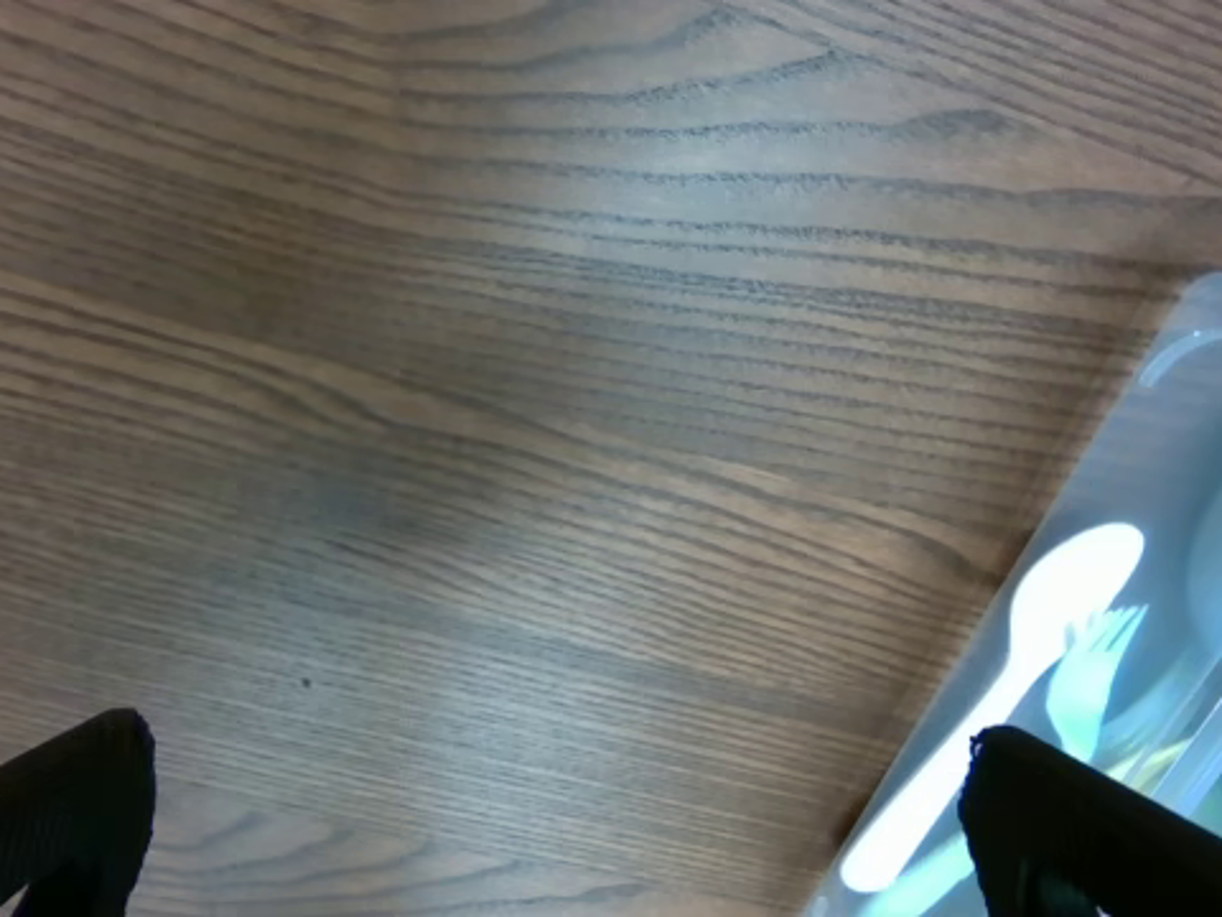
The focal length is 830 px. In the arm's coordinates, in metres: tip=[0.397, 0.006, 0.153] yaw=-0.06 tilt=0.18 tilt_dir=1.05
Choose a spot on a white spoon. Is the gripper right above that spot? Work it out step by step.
White spoon: at (1075, 582)
Spot straight below the gripper: (519, 419)
Gap right in the image ≈ 0.181 m
Gap up in the image ≈ -0.053 m
Image right, in the arm's axes = (cos(yaw), sin(yaw)) = (cos(-0.06), sin(-0.06)) = (0.998, -0.060)
Image up, in the arm's axes = (-sin(yaw), cos(yaw)) = (0.060, 0.998)
Move = gap right × image right + gap up × image up = 0.181 × (0.998, -0.060) + (-0.053) × (0.060, 0.998) = (0.177, -0.064) m
Target = tip + move = (0.397, 0.006) + (0.177, -0.064) = (0.574, -0.058) m
Distance to move = √(0.177² + (-0.064)²) = 0.188 m
Lined up (within 0.02 m)? 0.188 ≥ 0.02, so no
